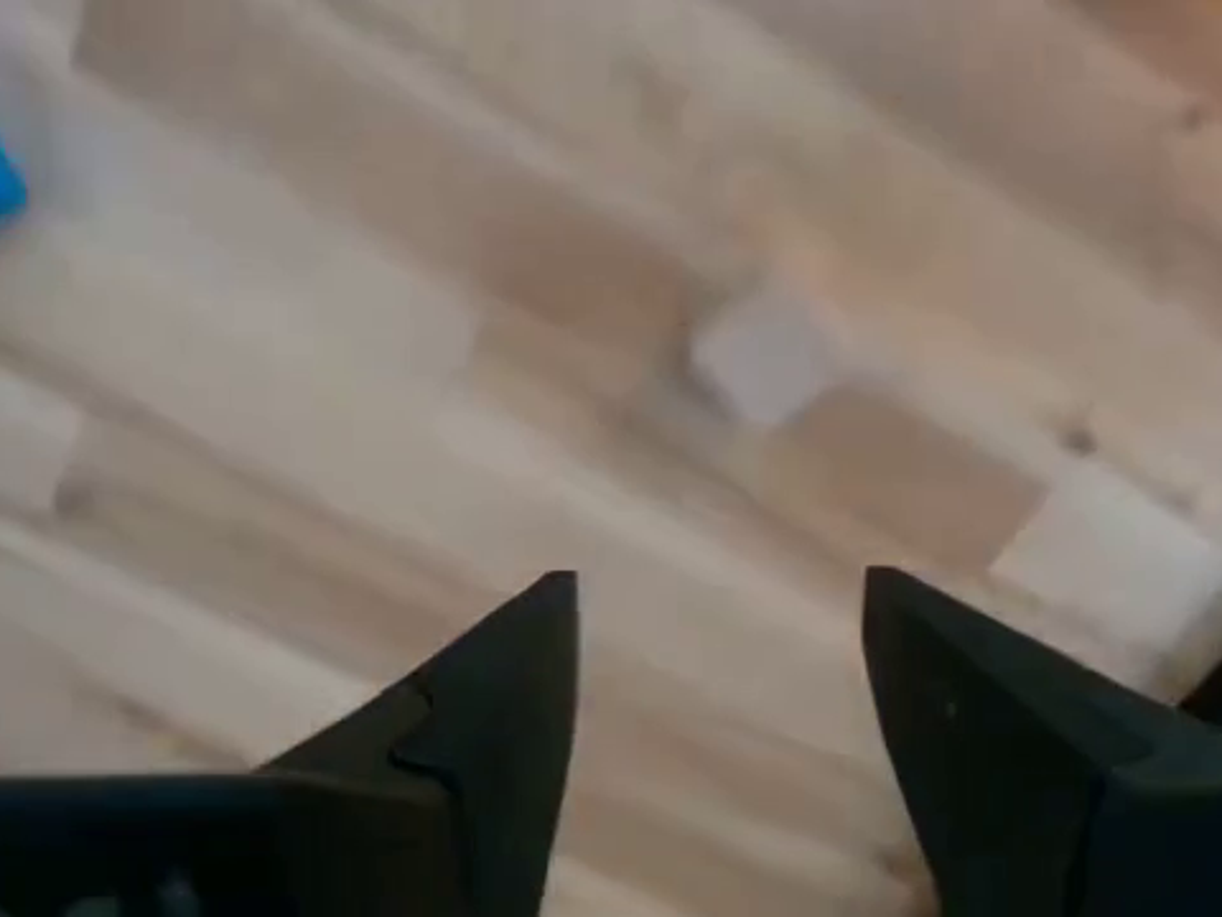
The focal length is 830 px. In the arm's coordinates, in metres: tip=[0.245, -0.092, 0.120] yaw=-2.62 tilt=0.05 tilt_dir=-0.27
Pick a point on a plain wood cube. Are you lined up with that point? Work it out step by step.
Plain wood cube: pixel (762, 352)
Spot straight below the gripper: (707, 379)
Offset right in the image ≈ 0.015 m
Offset up in the image ≈ 0.008 m
Image right, in the arm's axes = (cos(yaw), sin(yaw)) = (cos(-2.62), sin(-2.62)) = (-0.867, -0.498)
Image up, in the arm's axes = (-sin(yaw), cos(yaw)) = (0.498, -0.867)
Move = offset right × image right + offset up × image up = 0.015 × (-0.867, -0.498) + 0.008 × (0.498, -0.867) = (-0.009, -0.014) m
Target = tip + move = (0.245, -0.092) + (-0.009, -0.014) = (0.236, -0.106) m
Length of the move = √((-0.009)² + (-0.014)²) = 0.017 m
Lined up (within 0.02 m)? 0.017 < 0.02, so yes
